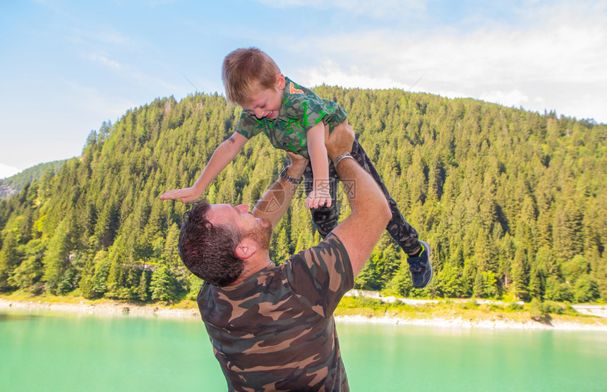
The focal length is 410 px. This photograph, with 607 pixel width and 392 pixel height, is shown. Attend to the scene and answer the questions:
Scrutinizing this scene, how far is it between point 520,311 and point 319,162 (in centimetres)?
5783

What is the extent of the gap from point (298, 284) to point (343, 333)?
46.7 metres

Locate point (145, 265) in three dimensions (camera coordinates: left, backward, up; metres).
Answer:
(23.84, -62.34, -10.45)

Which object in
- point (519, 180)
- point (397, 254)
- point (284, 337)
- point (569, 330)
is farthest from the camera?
point (519, 180)

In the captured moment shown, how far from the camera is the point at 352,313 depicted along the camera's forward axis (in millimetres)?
54375

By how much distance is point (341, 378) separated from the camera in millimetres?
1842

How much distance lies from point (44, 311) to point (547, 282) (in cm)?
6786

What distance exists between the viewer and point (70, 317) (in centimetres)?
5250

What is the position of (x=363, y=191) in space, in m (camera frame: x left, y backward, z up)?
(-0.27, -1.86, 0.02)

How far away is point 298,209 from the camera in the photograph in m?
63.1

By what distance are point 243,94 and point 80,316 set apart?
2386 inches

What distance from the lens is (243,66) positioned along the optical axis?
2322mm

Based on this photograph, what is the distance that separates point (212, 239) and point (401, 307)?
181ft

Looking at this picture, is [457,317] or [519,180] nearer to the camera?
[457,317]

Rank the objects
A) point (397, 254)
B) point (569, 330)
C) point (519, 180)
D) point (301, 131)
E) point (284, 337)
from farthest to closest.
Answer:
point (519, 180) > point (397, 254) > point (569, 330) > point (301, 131) > point (284, 337)

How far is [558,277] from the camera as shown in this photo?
58062 millimetres

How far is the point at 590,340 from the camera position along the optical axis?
44281mm

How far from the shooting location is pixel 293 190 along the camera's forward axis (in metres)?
2.68

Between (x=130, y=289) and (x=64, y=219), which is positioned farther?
(x=64, y=219)

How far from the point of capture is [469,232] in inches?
2667

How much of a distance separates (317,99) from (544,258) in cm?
6987

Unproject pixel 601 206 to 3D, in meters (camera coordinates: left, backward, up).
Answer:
(-48.30, -66.81, -1.71)

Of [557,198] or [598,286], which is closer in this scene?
[598,286]
